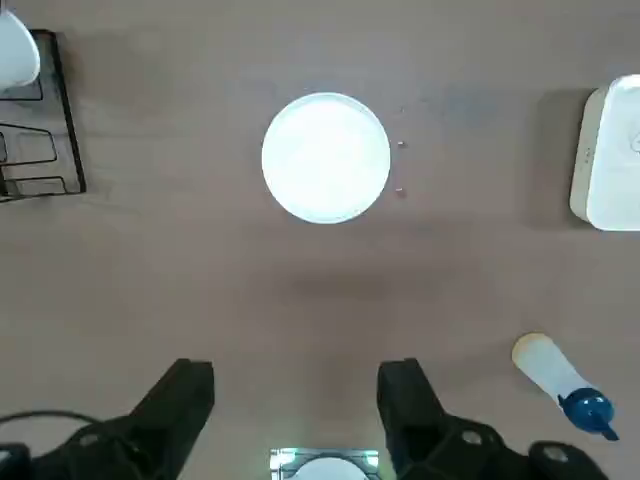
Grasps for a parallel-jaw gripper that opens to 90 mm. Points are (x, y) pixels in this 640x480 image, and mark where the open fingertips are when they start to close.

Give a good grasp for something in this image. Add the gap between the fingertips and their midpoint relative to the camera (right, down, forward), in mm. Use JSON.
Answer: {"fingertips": [[559, 421], [610, 389]], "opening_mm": 74, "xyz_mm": [339, 210, 497]}

